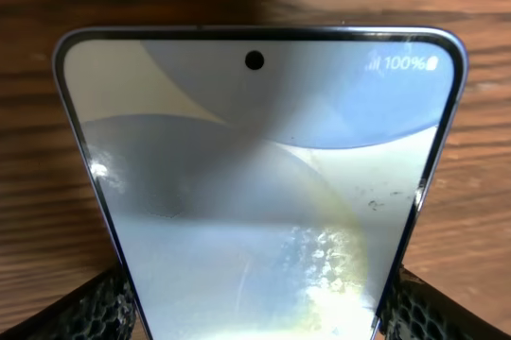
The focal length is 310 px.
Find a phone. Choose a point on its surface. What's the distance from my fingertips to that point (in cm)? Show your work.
Where the fingertips would meet: pixel (259, 279), depth: about 9.5 cm
Phone: pixel (259, 132), depth: about 6.1 cm
Ahead = object depth - fingertip depth = 6.1 - 9.5 = -3.4 cm
Right of the fingertips: about 0.0 cm
Down from the fingertips: about -4.1 cm
Straight-line distance = sqrt(ahead^2 + right^2 + down^2) = sqrt((-3.4)^2 + 0.0^2 + (-4.1)^2) = 5.3 cm
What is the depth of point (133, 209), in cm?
7.2
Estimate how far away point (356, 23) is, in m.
0.068
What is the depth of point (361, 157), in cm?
6.4
